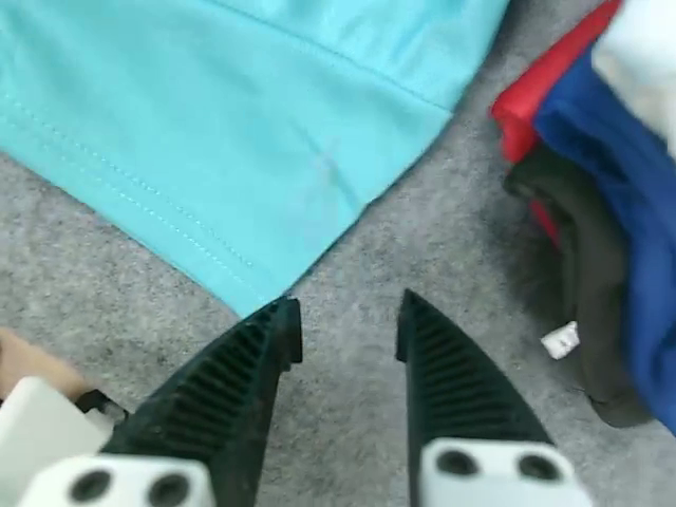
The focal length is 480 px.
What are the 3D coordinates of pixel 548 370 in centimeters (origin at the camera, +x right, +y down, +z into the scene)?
(9.9, 5.6, 22.0)

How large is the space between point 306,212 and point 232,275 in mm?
36

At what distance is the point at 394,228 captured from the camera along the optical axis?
0.184 m

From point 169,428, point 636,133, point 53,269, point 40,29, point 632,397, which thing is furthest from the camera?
point 632,397

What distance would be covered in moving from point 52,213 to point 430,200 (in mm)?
133

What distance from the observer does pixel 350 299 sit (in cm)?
19.0

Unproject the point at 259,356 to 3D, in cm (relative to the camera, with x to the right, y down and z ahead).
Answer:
(-1.6, 2.5, 10.8)

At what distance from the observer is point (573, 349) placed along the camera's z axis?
0.190 m

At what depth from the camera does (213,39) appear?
0.152 metres

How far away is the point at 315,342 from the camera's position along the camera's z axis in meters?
0.194

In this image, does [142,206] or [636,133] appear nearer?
[636,133]

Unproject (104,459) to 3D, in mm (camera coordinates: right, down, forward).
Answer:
(-36, 33, 76)

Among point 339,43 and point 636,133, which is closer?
point 636,133

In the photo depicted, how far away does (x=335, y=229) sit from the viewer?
0.590 ft

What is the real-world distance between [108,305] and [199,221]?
0.046m

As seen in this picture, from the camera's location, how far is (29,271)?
166 mm

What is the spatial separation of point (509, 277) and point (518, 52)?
8.7cm

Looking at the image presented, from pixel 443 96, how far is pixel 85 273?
0.461 feet

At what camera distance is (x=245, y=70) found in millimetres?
156

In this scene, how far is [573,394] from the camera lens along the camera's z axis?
228 mm

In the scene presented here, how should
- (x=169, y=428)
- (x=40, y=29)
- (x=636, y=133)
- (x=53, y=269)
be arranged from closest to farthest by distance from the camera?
(x=169, y=428) → (x=636, y=133) → (x=40, y=29) → (x=53, y=269)

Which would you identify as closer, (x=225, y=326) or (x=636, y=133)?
(x=636, y=133)

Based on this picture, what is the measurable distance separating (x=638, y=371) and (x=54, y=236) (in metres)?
0.213
